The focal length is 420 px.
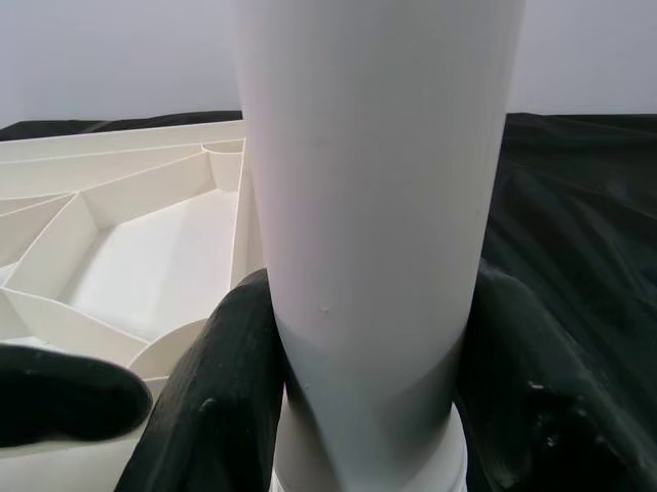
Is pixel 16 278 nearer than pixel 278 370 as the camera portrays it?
No

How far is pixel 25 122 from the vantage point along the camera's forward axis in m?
0.518

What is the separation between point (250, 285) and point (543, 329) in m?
0.048

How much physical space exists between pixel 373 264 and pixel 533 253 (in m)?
0.316

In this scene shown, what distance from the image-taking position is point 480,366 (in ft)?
0.221

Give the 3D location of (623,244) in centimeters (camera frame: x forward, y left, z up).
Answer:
(33.6, -24.0, -0.2)

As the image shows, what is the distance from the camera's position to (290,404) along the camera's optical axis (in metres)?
0.075

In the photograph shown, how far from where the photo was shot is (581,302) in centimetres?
28.3

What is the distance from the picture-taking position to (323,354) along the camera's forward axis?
6.5 centimetres

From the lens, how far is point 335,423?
0.071 m

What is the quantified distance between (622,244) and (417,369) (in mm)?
352

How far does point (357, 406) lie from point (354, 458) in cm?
1.3

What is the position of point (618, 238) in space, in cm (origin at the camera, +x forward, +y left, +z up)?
(34.5, -24.2, 0.3)

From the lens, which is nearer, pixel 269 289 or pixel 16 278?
pixel 269 289

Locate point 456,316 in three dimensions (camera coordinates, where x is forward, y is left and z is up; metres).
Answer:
(0.065, -0.020, -0.012)

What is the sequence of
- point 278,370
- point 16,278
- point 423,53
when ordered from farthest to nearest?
point 16,278, point 278,370, point 423,53

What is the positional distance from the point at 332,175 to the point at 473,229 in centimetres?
2.2

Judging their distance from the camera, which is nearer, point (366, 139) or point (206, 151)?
point (366, 139)

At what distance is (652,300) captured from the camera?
0.277 meters

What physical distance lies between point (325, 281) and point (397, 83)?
0.028m

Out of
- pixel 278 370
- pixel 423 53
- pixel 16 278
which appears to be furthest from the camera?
pixel 16 278

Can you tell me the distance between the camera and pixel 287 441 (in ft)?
0.260

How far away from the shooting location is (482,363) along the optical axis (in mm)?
67
